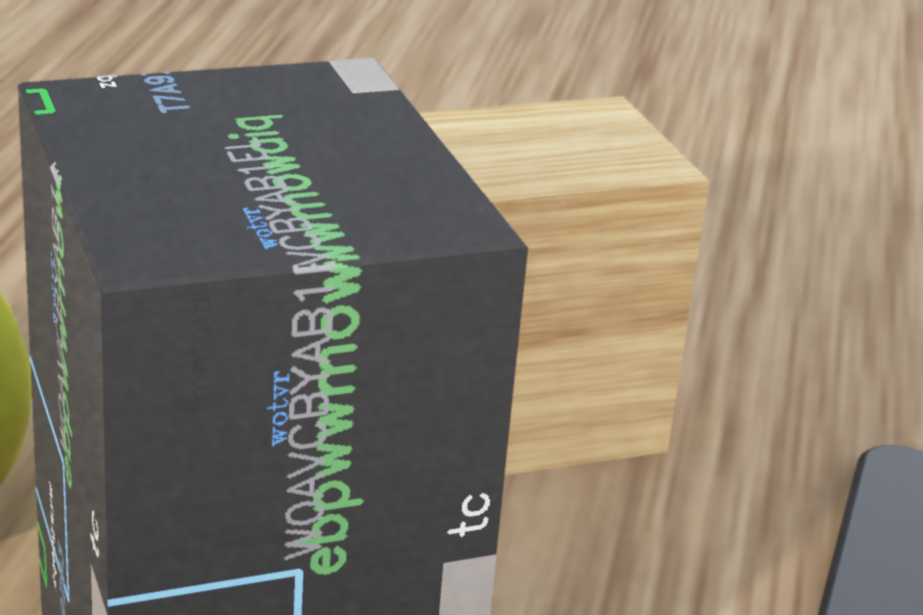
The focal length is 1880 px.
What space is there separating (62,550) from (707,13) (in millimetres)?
477

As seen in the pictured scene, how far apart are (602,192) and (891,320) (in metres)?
0.151

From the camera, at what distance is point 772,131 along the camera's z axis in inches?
26.04

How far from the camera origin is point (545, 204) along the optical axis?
0.429 m

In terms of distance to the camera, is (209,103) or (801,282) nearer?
(209,103)

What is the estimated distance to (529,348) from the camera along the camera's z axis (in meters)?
0.448

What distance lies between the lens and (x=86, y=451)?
0.992 feet

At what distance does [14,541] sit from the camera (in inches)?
16.82

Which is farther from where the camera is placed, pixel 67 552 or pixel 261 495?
pixel 67 552

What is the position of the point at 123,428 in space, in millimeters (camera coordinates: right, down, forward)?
(-51, 18, 283)

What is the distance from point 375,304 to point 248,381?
23 mm

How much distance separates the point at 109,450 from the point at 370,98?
0.087 m

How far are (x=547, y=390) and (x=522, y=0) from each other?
0.333 meters

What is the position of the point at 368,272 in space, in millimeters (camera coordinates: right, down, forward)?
(-14, -5, 285)

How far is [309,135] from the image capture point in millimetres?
321

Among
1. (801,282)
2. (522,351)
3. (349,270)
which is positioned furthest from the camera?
(801,282)

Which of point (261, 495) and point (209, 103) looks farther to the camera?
point (209, 103)

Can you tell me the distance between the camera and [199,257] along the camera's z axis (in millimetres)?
280

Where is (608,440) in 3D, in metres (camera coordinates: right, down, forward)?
(0.037, 0.033, 0.470)

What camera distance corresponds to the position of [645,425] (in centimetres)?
47.2

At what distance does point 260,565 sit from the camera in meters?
0.305

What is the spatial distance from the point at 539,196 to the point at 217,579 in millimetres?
153

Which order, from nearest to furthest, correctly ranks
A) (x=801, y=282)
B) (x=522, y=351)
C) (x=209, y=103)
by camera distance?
(x=209, y=103) → (x=522, y=351) → (x=801, y=282)
